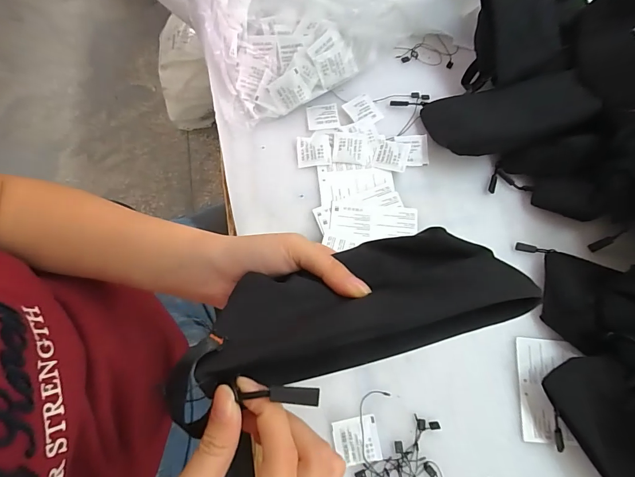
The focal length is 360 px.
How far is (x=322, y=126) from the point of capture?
0.454m

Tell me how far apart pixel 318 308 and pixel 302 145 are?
0.906 feet

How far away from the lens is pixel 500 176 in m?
0.447

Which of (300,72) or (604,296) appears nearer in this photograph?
(604,296)

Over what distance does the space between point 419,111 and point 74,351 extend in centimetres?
44.9

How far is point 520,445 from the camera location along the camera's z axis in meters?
0.355

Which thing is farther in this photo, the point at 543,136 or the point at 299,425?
the point at 543,136

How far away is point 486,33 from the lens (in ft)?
1.562

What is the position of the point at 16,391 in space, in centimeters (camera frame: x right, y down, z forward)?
(-17.1, 8.7, 20.4)

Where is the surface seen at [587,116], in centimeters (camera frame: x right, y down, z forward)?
(29.7, -13.5, 39.4)

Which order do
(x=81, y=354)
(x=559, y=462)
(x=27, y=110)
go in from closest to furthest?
(x=81, y=354)
(x=559, y=462)
(x=27, y=110)

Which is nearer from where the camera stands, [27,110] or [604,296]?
[604,296]

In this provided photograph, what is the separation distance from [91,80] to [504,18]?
145.8 centimetres

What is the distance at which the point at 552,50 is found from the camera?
444 millimetres

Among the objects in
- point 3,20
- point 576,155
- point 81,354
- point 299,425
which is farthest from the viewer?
point 3,20

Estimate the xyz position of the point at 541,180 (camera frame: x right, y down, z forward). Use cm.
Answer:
(27.1, -7.0, 43.2)

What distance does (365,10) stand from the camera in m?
0.410

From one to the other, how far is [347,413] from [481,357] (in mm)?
153

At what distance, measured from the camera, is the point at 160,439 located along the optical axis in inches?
11.41

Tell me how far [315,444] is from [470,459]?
254mm

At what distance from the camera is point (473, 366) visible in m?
0.374

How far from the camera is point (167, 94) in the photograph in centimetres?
120.0

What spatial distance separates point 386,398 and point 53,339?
0.292 metres
